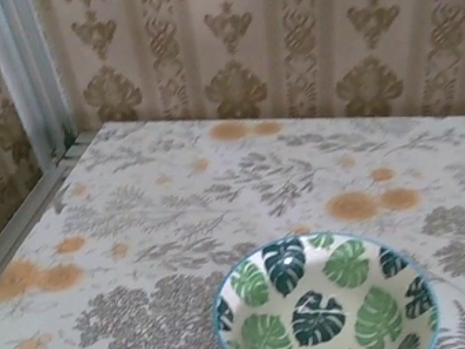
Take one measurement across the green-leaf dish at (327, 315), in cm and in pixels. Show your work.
Real size ≈ 12.1 cm
Edges: (213, 320), (438, 320)
Apparent size = 438 − 213 = 225 px
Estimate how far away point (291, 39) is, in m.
0.54
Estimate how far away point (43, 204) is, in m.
0.52
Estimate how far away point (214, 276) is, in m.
0.40
